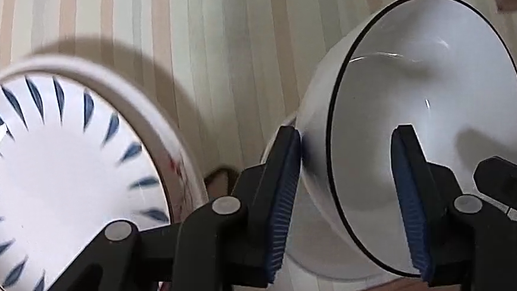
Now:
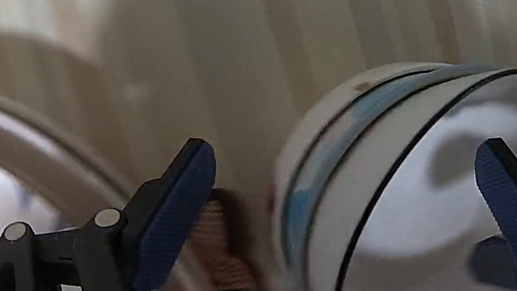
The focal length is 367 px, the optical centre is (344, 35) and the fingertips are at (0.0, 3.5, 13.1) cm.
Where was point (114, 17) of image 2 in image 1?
[192, 53]
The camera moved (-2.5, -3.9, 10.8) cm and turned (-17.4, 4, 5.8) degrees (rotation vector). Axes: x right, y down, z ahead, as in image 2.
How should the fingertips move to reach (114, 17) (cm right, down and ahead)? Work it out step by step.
Match in image 1: (192, 53)
Lens distortion: too large to triangulate
Depth ≈ 13.4 cm
Right of the camera ≈ -9.8 cm
Down from the camera ≈ -0.8 cm
From the fingertips = (right, down, depth) - fingertips = (-9.8, -0.8, 13.4) - (0.0, 3.5, 13.1) = (-9.8, -4.3, 0.3) cm
Between the fingers? no
